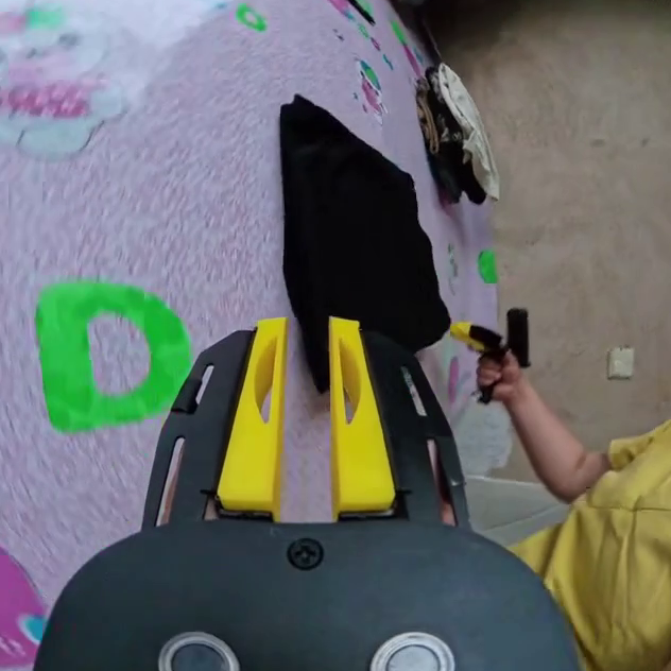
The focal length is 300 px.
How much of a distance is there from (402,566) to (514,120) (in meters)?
1.43

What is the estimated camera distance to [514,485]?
1005mm

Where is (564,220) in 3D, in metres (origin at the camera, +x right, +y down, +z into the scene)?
(0.836, -0.408, 0.859)

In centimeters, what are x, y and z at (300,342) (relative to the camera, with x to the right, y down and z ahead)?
(-3.1, 0.6, 26.9)

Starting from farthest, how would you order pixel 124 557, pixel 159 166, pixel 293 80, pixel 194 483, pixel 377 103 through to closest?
pixel 377 103
pixel 293 80
pixel 159 166
pixel 194 483
pixel 124 557

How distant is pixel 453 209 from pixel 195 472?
1027mm

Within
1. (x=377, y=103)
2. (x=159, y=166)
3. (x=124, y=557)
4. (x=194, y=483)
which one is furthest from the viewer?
(x=377, y=103)

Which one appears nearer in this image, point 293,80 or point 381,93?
point 293,80

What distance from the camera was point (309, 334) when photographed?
26.6 cm

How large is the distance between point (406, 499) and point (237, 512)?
4.0cm

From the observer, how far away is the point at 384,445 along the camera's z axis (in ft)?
0.25

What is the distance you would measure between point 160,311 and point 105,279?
0.127 ft

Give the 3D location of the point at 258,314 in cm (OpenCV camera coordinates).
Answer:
(-5.9, -1.6, 22.6)

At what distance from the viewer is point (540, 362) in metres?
0.96

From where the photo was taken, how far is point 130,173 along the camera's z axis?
5.39 inches

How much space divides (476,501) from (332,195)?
1352 mm

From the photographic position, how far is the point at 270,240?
23.5cm

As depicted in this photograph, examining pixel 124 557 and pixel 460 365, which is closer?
pixel 124 557

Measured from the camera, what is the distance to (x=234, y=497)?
0.06 metres

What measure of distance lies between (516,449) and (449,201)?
96.2 centimetres

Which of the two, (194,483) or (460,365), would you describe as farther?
(460,365)

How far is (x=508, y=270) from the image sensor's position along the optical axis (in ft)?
3.29

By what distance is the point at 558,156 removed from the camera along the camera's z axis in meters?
0.83
